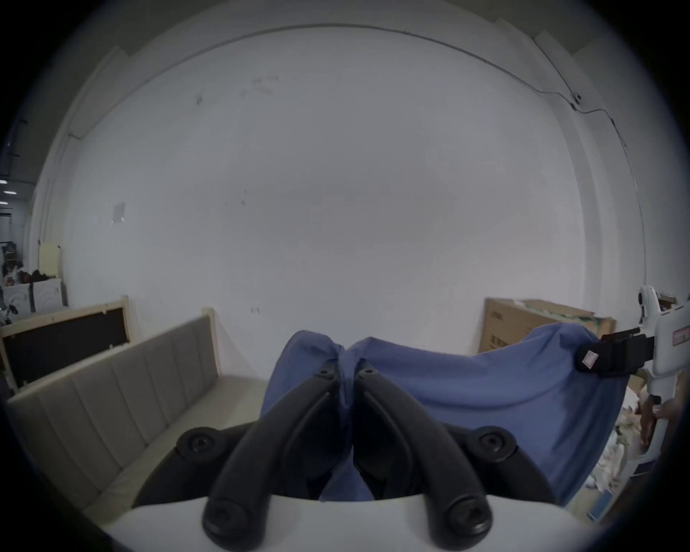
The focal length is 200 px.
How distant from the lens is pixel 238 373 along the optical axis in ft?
3.282

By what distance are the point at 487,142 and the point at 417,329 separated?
1.277 m

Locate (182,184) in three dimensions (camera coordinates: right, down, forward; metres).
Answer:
(-1.018, -0.576, 0.924)

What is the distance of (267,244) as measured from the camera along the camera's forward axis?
967 millimetres

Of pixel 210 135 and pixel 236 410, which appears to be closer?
pixel 236 410

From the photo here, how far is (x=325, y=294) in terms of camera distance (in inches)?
38.90

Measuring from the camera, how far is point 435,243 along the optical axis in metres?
0.977

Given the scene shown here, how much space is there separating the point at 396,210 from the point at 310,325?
0.721 m

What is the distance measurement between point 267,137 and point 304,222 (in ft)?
1.884

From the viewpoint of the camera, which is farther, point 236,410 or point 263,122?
point 263,122

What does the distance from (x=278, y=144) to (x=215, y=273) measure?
0.786m

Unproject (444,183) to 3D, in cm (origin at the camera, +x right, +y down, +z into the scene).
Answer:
(54.0, -50.9, 95.3)

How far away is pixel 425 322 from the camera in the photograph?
1005 mm

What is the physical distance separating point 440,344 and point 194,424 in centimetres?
125.3

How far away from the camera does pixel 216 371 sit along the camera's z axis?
3.031 ft

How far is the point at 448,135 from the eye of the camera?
928mm

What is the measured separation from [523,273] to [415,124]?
1.136 meters

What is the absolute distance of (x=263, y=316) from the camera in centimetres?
99.0

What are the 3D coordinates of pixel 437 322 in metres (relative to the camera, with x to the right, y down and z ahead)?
(0.491, 0.246, 1.006)

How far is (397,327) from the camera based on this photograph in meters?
1.004
